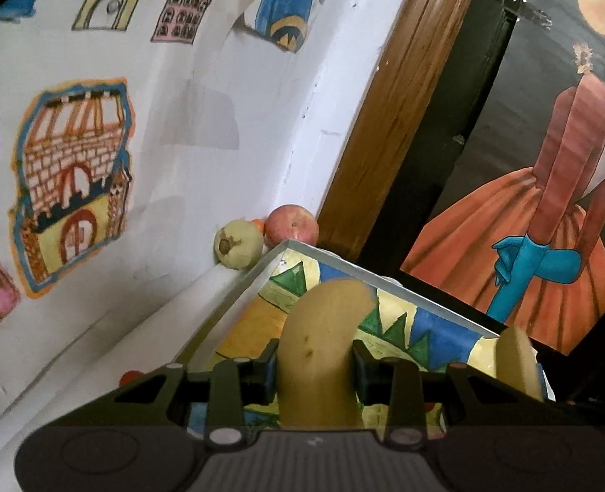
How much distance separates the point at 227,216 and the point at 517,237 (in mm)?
585

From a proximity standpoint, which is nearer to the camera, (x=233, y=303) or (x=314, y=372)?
(x=314, y=372)

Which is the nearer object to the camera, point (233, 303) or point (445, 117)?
point (233, 303)

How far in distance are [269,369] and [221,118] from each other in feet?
0.656

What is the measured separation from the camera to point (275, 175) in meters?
0.401

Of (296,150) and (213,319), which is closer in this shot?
(213,319)

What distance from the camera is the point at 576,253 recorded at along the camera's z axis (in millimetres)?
506

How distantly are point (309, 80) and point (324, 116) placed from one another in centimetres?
5.7

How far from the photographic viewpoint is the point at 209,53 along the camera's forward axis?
0.566 ft

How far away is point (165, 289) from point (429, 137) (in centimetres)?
53.0

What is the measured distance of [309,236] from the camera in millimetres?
374

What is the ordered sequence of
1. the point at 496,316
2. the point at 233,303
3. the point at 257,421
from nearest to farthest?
1. the point at 257,421
2. the point at 233,303
3. the point at 496,316

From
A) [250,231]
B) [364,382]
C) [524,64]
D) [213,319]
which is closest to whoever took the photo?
[364,382]

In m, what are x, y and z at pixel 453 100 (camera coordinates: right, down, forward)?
(0.286, -0.287, 0.498)

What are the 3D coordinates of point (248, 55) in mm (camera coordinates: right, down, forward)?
(-45, -155, 214)

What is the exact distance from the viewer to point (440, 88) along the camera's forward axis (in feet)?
1.628

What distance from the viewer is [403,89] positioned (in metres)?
0.339

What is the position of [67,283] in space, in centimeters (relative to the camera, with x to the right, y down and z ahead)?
(-13.6, 1.8, 14.0)

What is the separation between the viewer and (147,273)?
8.89 inches

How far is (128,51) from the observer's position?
0.115m

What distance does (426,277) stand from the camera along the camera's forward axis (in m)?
0.658

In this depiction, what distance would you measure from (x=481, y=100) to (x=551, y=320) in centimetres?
56.3

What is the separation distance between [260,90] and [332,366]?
249 millimetres
